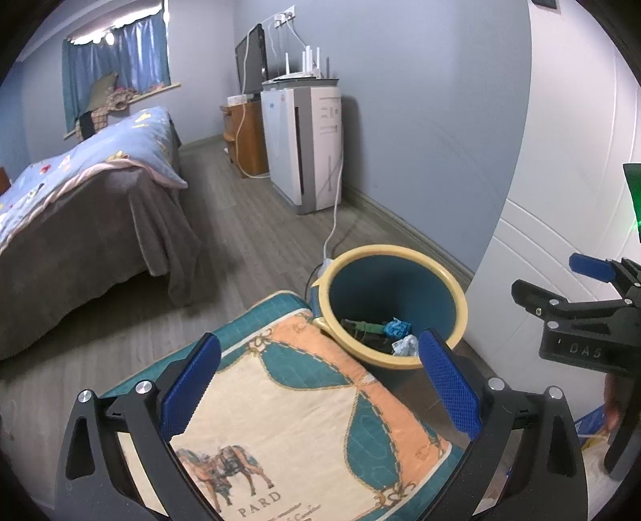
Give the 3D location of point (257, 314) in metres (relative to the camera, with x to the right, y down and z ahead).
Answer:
(-0.106, 0.082, 0.395)

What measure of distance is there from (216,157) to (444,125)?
2.048m

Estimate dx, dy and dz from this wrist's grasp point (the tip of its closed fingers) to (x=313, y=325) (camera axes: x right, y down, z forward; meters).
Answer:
(-0.011, 0.061, 0.253)

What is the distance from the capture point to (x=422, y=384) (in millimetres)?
512

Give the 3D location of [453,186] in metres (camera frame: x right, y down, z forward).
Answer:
(0.401, -0.235, 0.644)

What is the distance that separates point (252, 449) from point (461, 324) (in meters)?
0.356

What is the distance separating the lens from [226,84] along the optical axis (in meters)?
2.283

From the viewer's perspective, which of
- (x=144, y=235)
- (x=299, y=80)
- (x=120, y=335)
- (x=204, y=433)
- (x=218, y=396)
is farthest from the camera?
(x=299, y=80)

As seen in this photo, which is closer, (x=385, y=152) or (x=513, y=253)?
(x=513, y=253)

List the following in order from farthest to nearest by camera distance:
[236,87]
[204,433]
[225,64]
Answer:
[236,87] > [225,64] > [204,433]

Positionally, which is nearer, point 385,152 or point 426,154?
point 426,154

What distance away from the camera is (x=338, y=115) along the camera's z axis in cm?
88.0

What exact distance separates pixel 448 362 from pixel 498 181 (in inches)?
25.35

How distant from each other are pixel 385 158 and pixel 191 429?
3.213 ft

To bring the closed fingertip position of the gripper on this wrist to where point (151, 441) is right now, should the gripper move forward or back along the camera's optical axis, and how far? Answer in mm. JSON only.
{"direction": "back", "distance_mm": 90}

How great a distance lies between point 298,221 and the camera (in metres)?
1.065

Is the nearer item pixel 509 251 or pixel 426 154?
pixel 509 251

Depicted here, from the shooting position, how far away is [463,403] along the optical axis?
6.4cm

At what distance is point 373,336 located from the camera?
1.700ft

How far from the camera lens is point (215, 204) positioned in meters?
1.243

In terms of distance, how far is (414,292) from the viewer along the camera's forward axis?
503 millimetres

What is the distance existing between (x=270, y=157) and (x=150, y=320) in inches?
37.35

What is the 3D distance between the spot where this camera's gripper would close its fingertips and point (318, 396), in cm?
21.8

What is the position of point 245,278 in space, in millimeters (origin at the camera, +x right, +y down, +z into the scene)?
(-256, 47, 810)

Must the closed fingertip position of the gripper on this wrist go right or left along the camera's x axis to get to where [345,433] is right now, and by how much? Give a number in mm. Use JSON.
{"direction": "right", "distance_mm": 31}

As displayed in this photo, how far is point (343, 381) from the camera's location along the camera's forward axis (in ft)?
1.014

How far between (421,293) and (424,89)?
0.609 m
